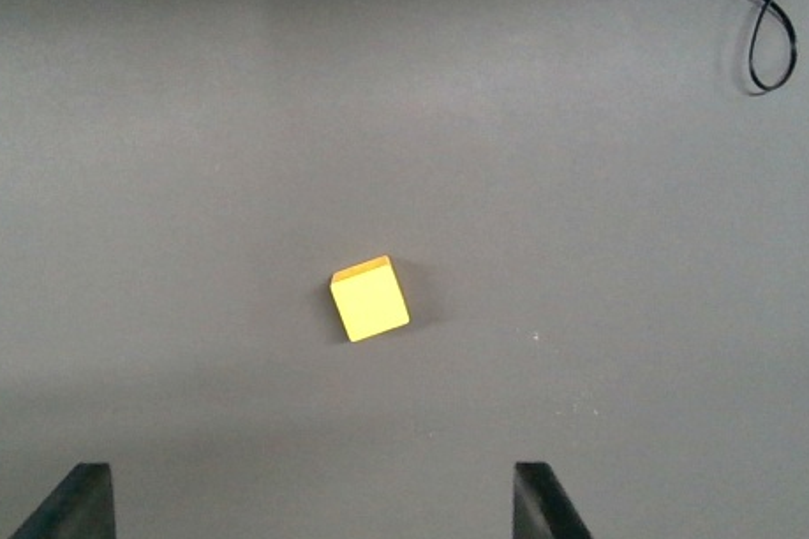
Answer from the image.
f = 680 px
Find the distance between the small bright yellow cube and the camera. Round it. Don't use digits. Fifty-four centimetres.
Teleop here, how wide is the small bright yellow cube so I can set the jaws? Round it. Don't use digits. Five centimetres.
